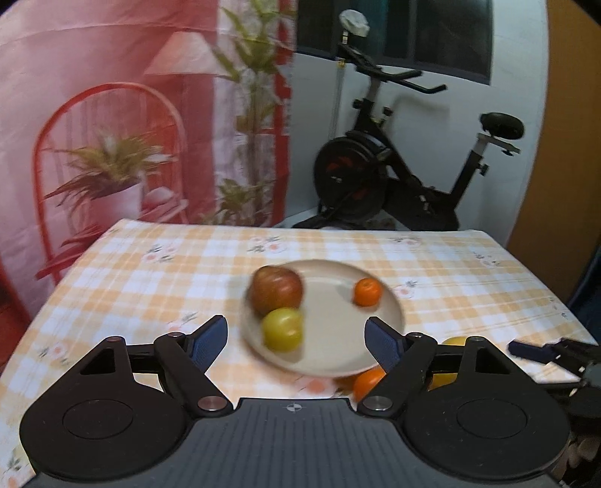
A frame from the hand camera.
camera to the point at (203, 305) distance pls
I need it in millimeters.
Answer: 354
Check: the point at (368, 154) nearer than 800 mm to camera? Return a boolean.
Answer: False
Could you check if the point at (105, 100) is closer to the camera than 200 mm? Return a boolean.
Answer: False
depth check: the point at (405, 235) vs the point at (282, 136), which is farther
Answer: point at (282, 136)
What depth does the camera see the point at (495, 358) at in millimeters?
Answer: 71
